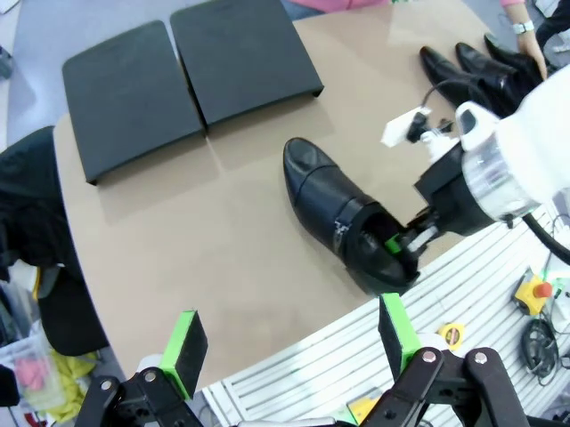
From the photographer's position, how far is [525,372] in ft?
1.994

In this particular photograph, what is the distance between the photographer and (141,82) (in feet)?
1.548

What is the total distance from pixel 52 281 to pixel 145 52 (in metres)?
0.870

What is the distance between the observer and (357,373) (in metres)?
0.600

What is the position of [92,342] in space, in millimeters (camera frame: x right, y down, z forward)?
(-650, 413, 899)

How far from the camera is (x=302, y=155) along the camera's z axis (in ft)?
1.557

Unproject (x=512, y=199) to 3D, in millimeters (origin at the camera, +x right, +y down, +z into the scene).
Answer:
(200, -17, 236)

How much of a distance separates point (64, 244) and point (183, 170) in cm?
59.7

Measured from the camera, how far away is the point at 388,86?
0.618 metres

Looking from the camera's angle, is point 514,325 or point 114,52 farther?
point 514,325

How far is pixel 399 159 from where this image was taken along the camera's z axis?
22.61 inches

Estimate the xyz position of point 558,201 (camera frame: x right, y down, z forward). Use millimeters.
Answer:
(901, -59, 795)

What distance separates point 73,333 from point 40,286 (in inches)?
8.07

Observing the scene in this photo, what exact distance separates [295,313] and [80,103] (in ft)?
1.654

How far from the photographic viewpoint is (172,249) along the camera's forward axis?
499mm

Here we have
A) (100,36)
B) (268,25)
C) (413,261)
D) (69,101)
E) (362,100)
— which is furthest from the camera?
(100,36)

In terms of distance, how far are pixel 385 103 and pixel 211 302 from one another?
19.52 inches

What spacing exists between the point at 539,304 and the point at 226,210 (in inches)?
29.38

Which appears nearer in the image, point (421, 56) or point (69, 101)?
point (69, 101)

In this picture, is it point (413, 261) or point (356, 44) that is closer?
point (413, 261)

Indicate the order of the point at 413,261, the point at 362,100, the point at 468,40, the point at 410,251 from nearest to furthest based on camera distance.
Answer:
the point at 410,251
the point at 413,261
the point at 362,100
the point at 468,40

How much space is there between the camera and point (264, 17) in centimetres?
51.5

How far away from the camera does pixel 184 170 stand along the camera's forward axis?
1.754 ft
